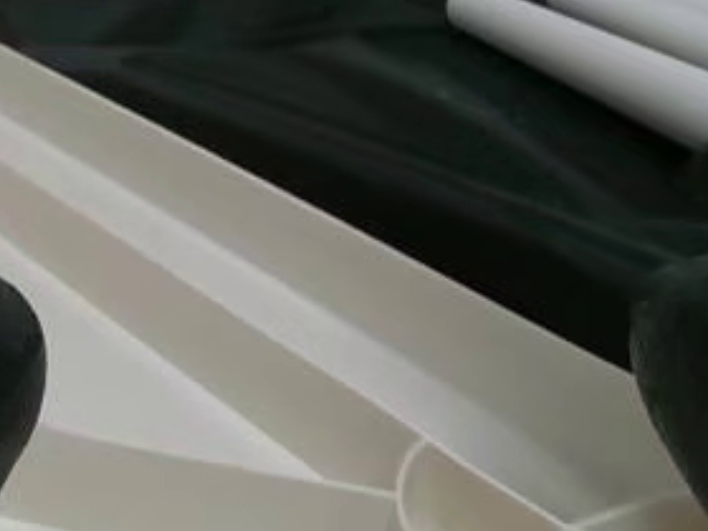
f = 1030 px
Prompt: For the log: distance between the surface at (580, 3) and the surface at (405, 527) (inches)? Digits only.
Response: 16.1

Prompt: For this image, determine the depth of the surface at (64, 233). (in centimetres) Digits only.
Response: 31.8

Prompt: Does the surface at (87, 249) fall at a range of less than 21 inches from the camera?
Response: yes

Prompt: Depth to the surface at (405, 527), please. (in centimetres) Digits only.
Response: 21.6

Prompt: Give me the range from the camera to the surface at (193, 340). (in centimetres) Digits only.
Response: 28.1

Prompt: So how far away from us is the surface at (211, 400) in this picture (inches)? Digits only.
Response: 10.7

